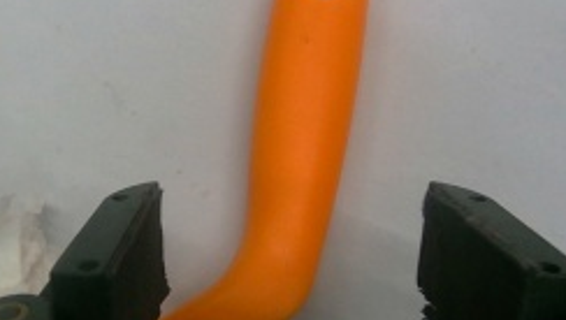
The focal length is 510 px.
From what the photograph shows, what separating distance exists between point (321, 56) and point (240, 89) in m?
0.025

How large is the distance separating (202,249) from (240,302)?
0.022 metres

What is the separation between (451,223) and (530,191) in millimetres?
61

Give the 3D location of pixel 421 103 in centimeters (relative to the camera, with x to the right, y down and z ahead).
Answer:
(3.7, -1.5, 14.1)

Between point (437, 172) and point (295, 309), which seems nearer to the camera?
point (295, 309)

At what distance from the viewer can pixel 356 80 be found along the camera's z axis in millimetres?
130

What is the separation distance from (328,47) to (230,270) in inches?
2.31

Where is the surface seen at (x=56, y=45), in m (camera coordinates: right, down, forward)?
(-0.063, -0.032, 0.138)

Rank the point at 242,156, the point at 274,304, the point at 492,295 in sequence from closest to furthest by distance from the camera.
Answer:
the point at 492,295 → the point at 274,304 → the point at 242,156

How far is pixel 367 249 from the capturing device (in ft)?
0.433

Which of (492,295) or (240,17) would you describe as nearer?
(492,295)

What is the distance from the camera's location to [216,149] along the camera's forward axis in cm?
13.5

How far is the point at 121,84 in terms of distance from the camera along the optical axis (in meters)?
0.137

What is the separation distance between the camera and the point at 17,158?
0.430 ft

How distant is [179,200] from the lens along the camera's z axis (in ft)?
0.430

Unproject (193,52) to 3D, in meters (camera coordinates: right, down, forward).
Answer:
(-0.025, -0.030, 0.140)

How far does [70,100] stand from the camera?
0.443 feet

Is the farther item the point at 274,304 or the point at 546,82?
the point at 546,82

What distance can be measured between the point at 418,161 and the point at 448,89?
2.2 cm

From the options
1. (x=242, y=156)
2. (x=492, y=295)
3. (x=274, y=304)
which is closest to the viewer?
(x=492, y=295)

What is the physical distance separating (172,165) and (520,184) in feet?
0.304

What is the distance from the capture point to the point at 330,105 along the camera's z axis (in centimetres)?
12.3

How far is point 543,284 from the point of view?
0.224ft
